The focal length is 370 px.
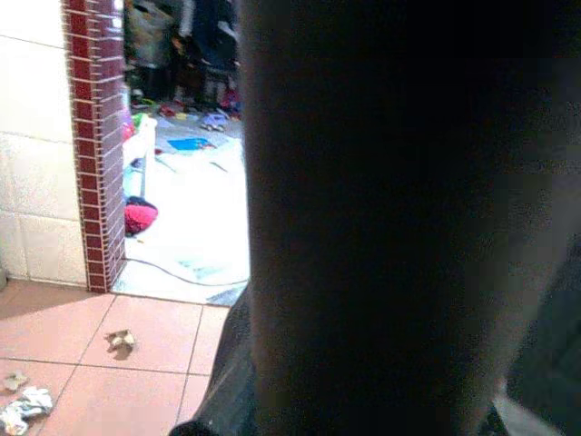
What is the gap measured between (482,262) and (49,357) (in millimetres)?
1145

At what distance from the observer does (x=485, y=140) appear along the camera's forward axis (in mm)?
62

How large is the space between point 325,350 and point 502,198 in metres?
0.043

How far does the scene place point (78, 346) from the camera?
986 mm

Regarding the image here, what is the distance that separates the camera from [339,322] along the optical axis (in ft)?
0.233

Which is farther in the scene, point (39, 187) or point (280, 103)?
point (39, 187)

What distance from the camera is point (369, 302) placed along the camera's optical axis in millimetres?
70

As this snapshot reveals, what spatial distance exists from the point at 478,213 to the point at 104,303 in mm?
1251

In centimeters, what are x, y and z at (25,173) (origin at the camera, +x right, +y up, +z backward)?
(-71.2, 10.9, -99.8)

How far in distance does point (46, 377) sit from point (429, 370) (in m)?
1.096

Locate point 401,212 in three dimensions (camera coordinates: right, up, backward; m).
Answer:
(0.020, 0.000, -0.065)

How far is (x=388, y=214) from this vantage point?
2.59 inches

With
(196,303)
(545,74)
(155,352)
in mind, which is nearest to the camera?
(545,74)

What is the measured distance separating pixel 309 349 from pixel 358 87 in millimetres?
50

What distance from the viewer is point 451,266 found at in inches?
2.65

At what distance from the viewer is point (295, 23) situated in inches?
2.39

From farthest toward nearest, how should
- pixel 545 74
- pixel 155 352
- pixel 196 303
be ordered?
1. pixel 196 303
2. pixel 155 352
3. pixel 545 74

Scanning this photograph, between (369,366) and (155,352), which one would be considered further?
(155,352)

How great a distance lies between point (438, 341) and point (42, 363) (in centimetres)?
112.8

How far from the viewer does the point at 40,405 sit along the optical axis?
82.2 cm

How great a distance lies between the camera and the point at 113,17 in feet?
3.083

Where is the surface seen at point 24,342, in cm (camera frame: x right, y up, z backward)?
(-69.1, -33.4, -96.6)

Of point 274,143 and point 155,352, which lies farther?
point 155,352
